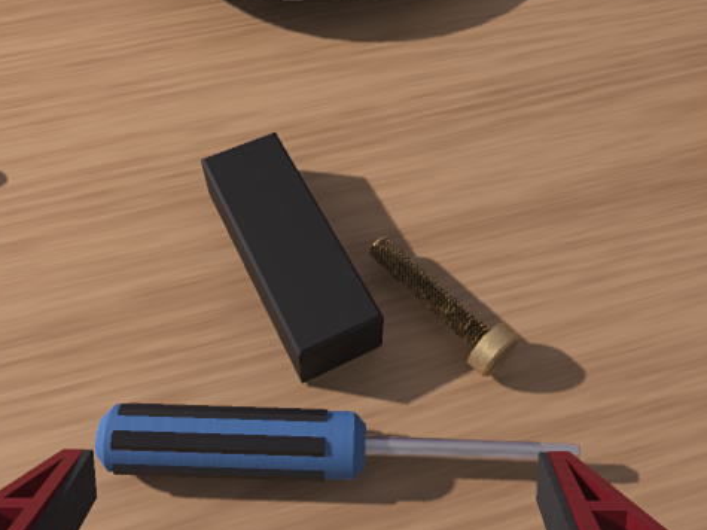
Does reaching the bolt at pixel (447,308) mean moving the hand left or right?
right

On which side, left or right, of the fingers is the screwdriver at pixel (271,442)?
left

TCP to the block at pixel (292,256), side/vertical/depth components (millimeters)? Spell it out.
ten millimetres to the left, twenty-nine millimetres up, sixty-two millimetres forward

